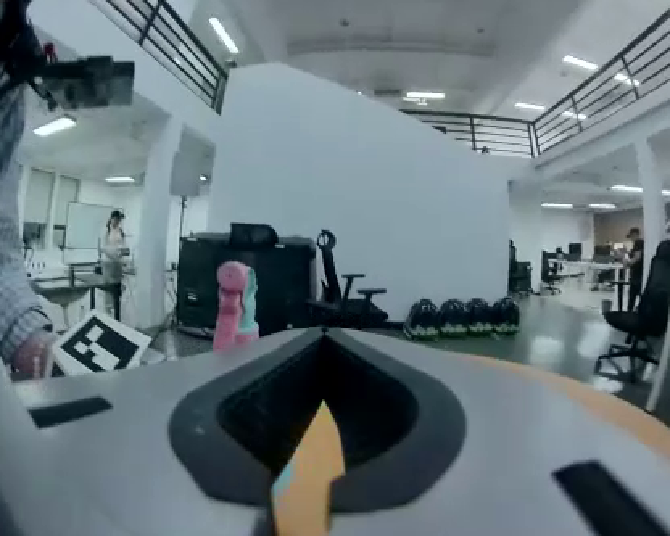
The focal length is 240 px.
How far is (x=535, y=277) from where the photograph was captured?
4.90 metres

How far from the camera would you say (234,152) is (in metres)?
2.72

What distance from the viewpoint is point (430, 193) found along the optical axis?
8.451 ft

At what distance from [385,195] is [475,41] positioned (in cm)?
438.8

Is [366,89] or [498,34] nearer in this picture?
[498,34]

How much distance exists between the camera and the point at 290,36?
3663 mm

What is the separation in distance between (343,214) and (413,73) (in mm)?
4826

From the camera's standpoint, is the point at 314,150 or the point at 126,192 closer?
the point at 314,150

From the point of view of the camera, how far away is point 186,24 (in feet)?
5.51

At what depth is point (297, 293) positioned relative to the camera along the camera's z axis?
2.13 metres

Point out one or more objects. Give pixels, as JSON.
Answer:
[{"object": "pink trigger", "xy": [234, 298]}]

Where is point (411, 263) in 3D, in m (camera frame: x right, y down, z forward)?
(0.848, -0.038, 2.670)

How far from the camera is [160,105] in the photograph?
1759 mm

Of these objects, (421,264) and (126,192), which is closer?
(421,264)

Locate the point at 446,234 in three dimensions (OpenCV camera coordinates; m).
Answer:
(1.269, -0.347, 2.615)

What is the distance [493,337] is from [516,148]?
12.288 feet

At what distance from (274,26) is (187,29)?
2696mm

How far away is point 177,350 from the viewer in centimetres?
195.2
